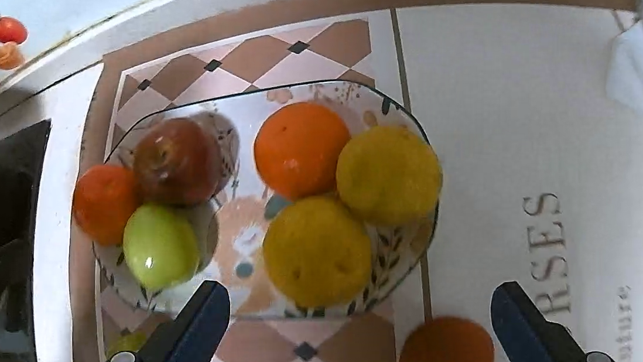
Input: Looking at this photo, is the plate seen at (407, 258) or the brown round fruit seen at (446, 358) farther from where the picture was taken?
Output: plate
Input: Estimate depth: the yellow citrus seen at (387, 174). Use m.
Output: 0.183
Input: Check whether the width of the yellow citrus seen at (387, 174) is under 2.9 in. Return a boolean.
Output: True
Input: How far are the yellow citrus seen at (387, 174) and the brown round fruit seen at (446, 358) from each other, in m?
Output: 0.105
